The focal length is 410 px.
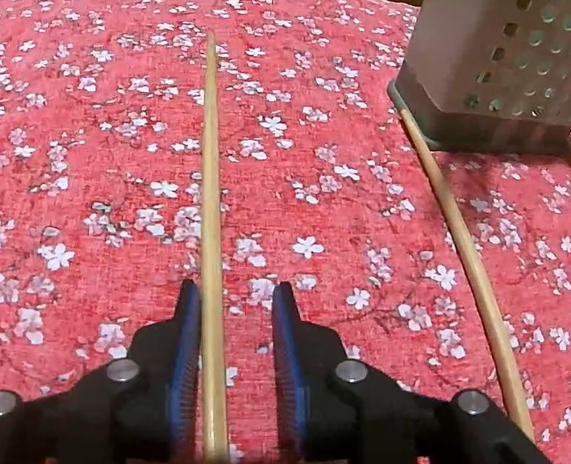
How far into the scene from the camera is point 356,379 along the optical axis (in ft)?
0.260

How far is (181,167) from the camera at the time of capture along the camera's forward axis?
16.2cm

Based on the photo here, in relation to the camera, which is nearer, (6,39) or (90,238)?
(90,238)

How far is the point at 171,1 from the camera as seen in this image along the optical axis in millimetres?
246

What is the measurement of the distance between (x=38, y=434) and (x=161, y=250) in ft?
0.275

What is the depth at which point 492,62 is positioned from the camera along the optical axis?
159 mm

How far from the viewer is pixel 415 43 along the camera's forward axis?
0.627 ft

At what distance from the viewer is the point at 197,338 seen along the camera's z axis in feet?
0.350

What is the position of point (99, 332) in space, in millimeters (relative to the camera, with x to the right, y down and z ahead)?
(-59, 33, 117)

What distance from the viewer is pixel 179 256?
5.47 inches

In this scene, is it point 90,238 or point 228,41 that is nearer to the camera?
point 90,238

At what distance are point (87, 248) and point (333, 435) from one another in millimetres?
107

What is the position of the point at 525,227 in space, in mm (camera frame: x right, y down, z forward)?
(123, 0, 180)

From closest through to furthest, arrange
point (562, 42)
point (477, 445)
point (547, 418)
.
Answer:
1. point (477, 445)
2. point (547, 418)
3. point (562, 42)

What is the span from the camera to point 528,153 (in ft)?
0.716

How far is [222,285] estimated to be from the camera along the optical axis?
0.446 ft

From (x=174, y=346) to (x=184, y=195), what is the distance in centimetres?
8.0

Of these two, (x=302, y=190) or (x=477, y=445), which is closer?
(x=477, y=445)

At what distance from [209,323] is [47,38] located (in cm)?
21.3

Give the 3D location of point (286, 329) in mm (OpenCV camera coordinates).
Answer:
(0, 24, 98)

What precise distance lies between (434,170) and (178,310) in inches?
5.34

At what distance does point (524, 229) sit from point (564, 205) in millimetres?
50

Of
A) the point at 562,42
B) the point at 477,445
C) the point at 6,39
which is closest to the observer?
the point at 477,445
